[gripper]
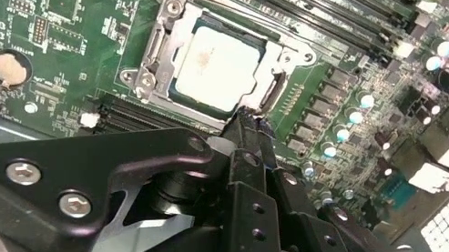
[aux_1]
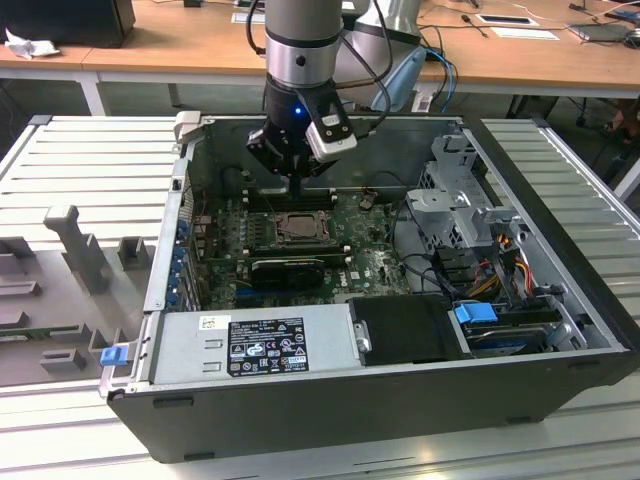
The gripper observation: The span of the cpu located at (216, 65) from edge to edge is 5 cm.
